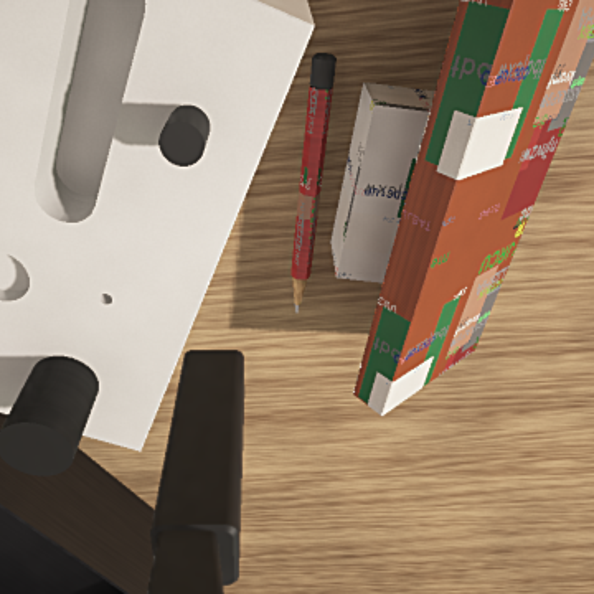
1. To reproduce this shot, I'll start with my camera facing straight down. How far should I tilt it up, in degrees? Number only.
34
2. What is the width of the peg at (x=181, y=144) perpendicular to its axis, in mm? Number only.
13
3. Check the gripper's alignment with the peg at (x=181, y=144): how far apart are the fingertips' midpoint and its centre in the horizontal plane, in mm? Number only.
17
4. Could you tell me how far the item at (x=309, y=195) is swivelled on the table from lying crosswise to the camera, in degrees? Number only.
85
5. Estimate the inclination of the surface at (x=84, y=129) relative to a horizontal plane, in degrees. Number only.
0
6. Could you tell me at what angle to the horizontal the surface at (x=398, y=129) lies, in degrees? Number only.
0
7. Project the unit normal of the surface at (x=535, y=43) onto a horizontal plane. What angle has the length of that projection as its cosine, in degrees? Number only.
46
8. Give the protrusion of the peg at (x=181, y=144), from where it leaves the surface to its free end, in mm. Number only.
16
